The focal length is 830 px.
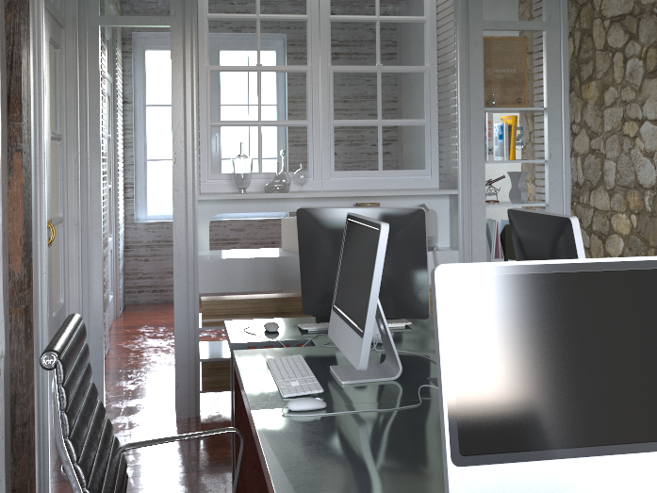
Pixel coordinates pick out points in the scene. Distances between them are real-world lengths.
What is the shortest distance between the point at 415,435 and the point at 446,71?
3244 millimetres

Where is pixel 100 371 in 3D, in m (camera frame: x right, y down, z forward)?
(-1.22, 0.67, 4.56)

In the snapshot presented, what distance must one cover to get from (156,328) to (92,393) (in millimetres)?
5064

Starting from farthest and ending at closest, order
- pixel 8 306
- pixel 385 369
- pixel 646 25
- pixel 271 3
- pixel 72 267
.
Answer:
pixel 271 3
pixel 72 267
pixel 646 25
pixel 8 306
pixel 385 369

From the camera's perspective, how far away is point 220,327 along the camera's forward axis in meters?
4.65

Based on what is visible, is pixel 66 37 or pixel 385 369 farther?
pixel 66 37

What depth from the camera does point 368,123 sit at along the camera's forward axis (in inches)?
198

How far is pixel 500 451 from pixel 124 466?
3.58ft

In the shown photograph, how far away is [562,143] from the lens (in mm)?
4896

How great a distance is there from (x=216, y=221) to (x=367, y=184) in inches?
140

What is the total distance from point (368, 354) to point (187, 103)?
8.28ft

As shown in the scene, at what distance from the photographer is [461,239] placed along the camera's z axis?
485 centimetres

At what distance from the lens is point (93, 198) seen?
4.46m

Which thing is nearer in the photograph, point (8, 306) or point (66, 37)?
point (8, 306)

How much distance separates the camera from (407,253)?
3.05 meters

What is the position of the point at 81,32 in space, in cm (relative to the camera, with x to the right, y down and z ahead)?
(-132, -114, 433)

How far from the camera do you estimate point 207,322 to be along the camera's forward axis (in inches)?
182

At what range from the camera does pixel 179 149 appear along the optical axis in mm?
4506

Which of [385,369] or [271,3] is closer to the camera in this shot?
[385,369]

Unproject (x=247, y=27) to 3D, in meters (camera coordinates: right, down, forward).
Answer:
(-0.48, -1.30, 4.86)

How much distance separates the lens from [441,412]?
1425 mm

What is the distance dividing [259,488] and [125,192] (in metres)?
5.61

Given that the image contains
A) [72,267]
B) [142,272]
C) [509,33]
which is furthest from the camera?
[142,272]
